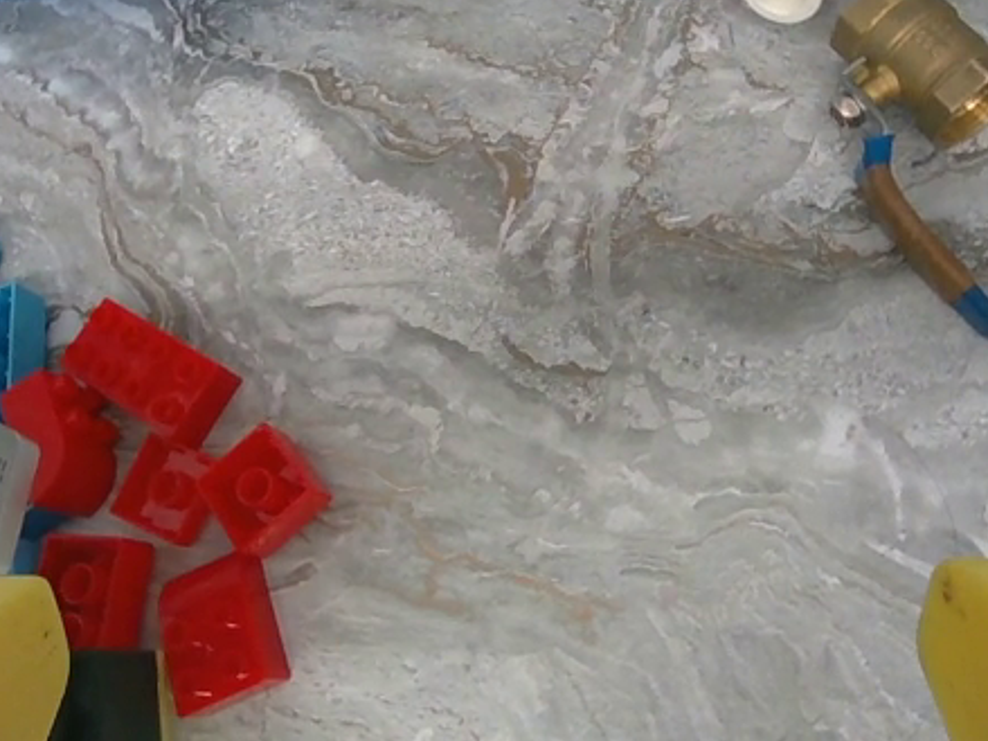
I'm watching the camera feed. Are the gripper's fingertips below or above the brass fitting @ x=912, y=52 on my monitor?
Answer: Below
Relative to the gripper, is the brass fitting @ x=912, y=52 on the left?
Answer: No
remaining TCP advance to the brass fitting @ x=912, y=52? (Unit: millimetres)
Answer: 226 millimetres
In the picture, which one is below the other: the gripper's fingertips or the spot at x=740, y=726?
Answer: The spot at x=740, y=726
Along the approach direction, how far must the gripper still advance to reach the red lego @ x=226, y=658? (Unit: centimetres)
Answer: 13.0 centimetres
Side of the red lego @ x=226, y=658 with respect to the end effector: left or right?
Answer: Left
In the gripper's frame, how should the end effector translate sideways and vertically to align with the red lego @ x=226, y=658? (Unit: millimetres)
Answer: 82 millimetres to the left, 156 millimetres down
